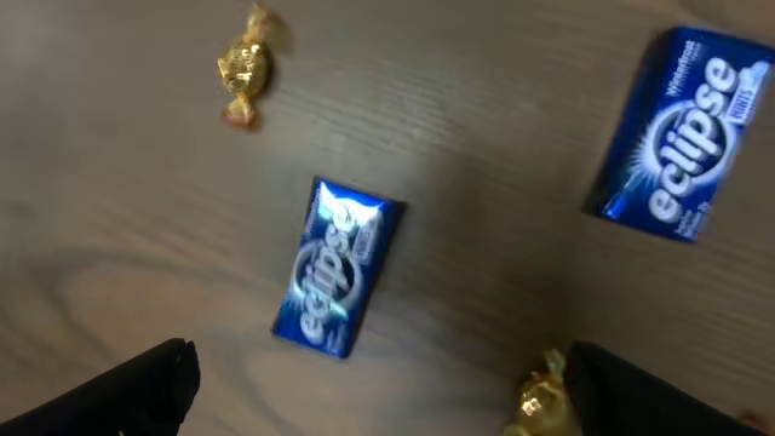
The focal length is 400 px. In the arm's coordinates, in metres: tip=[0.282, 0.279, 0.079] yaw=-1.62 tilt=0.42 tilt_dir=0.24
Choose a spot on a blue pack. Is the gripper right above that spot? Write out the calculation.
Blue pack: at (337, 269)
Going straight down, the gripper lands at: (412, 267)
Error right in the picture ≈ -0.033 m
Error up in the picture ≈ 0.000 m
Picture right, in the arm's axes = (cos(yaw), sin(yaw)) = (cos(-1.62), sin(-1.62)) = (-0.049, -0.999)
Picture up, in the arm's axes = (-sin(yaw), cos(yaw)) = (0.999, -0.049)
Move = error right × picture right + error up × picture up = -0.033 × (-0.049, -0.999) + 0.000 × (0.999, -0.049) = (0.002, 0.033) m
New position = tip + move = (0.282, 0.279) + (0.002, 0.033) = (0.284, 0.312) m
Length of the move = √(0.002² + 0.033²) = 0.033 m
Lined up (within 0.02 m)? 0.033 ≥ 0.02, so no
